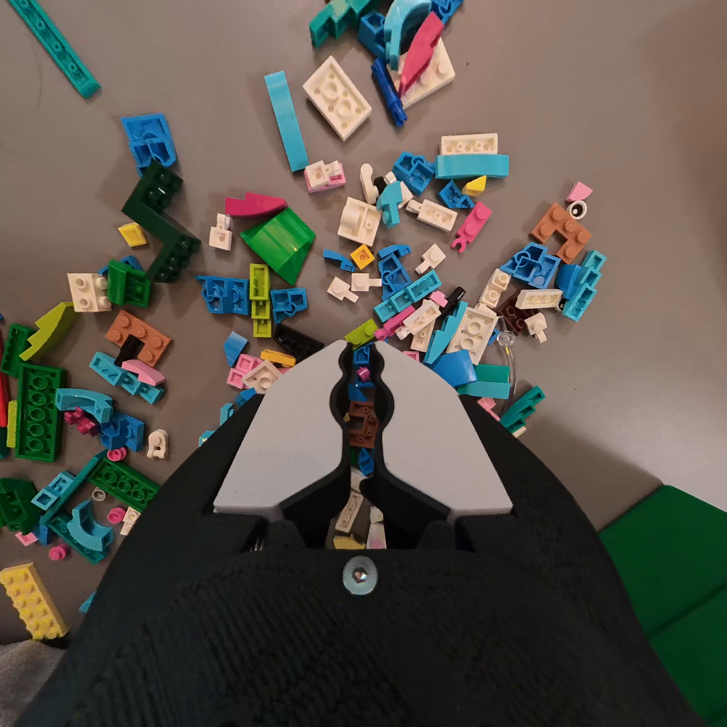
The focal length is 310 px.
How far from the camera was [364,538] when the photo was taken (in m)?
0.172

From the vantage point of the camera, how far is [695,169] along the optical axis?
0.458ft

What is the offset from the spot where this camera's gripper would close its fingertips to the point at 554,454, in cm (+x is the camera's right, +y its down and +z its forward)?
(10.6, 5.9, 2.4)

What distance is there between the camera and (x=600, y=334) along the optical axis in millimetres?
154

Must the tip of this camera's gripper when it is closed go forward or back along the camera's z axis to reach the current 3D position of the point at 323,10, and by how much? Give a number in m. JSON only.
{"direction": "back", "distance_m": 0.024}

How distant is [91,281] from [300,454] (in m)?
0.126

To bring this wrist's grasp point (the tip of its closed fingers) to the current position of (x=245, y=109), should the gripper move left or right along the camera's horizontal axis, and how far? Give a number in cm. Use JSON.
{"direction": "left", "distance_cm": 4.9}

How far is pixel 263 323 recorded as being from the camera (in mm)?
142

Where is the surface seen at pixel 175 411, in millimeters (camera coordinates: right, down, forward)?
(-94, 24, 153)

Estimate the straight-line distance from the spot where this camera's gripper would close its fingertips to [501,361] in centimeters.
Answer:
7.2

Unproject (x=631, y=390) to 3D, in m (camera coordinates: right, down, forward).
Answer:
(0.142, 0.015, 0.162)

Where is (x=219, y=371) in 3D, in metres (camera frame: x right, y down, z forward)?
(-0.071, 0.004, 0.150)

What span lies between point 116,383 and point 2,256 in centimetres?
7.2

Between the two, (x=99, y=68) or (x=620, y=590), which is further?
(x=99, y=68)

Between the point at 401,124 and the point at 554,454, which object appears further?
the point at 554,454

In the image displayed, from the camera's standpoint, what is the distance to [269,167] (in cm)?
13.2

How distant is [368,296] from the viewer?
14.6 centimetres

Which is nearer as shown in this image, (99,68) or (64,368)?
(99,68)

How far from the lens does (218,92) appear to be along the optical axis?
12.5 centimetres

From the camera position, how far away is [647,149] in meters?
0.137

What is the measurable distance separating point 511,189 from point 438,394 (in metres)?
0.107

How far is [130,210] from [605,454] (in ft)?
0.838

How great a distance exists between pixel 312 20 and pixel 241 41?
30 mm

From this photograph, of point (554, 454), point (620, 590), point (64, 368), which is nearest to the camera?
point (620, 590)

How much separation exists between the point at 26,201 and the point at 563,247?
0.238 meters

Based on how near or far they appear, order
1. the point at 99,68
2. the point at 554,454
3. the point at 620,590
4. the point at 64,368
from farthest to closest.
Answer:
1. the point at 554,454
2. the point at 64,368
3. the point at 99,68
4. the point at 620,590

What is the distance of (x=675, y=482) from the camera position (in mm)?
175
